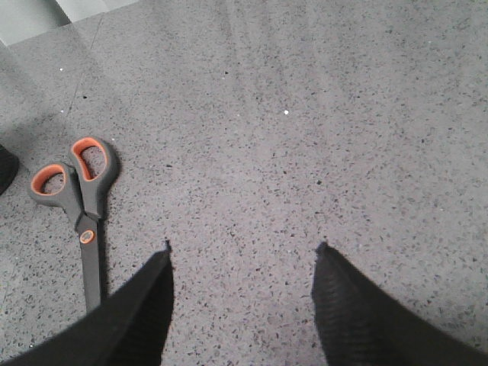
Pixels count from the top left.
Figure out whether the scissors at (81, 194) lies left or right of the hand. I'm going with left.
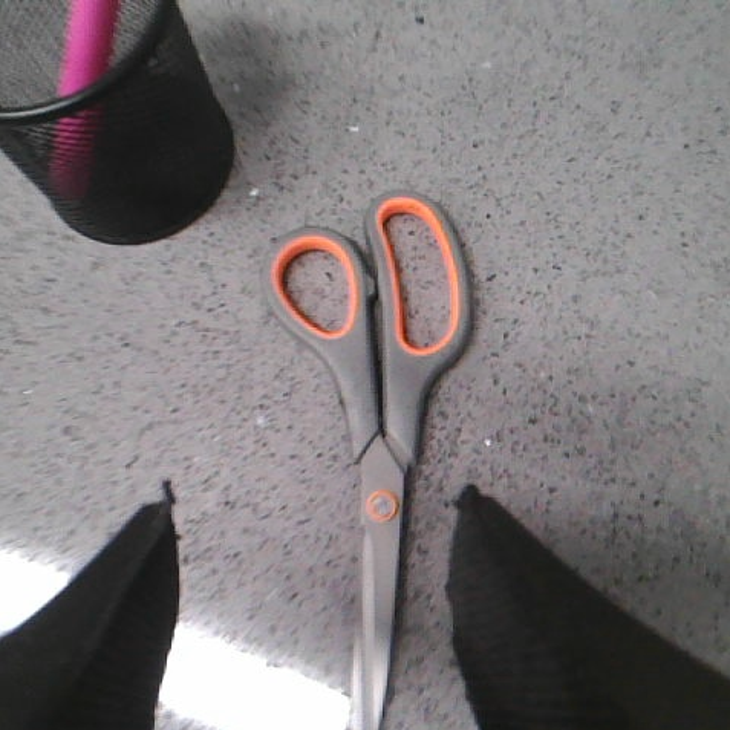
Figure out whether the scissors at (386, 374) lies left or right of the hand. I'm going with right.
